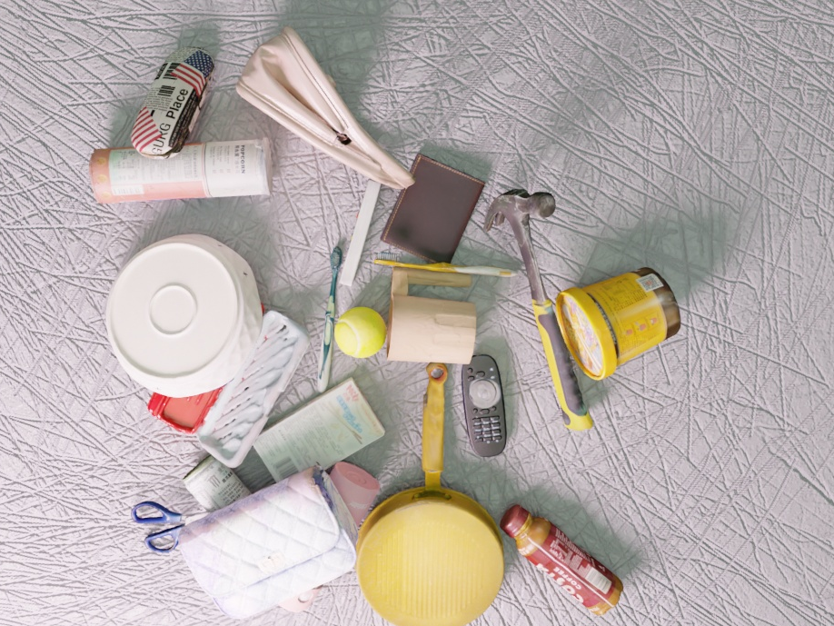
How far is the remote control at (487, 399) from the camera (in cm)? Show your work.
Edge pixels: (477, 354), (488, 457)
Physical size parallel to the image plane ≈ 13.5 cm
Size in the image = √((488 − 477)² + (457 − 354)²) = 104 px
Focal length ≈ 830 px
Depth = focal length × physical size / size in the image = 830 × 13.5 / 104 = 107.7 cm
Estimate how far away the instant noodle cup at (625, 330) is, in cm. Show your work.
Edge pixels: (565, 341), (674, 299)
Physical size parallel to the image plane ≈ 14.5 cm
Size in the image = √((674 − 565)² + (341 − 299)²) = 117 px
Depth = focal length × physical size / size in the image = 830 × 14.5 / 117 = 102.9 cm
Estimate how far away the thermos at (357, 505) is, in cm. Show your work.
Edge pixels: (360, 468), (289, 612)
Physical size parallel to the image plane ≈ 20.7 cm
Size in the image = √((360 − 289)² + (612 − 468)²) = 161 px
Depth = focal length × physical size / size in the image = 830 × 20.7 / 161 = 106.7 cm
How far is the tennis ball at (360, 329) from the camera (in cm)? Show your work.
Edge pixels: (333, 332), (386, 332)
Physical size parallel to the image plane ≈ 6.6 cm
Size in the image = 386 − 333 = 53 px
Depth = focal length × physical size / size in the image = 830 × 6.6 / 53 = 103.4 cm
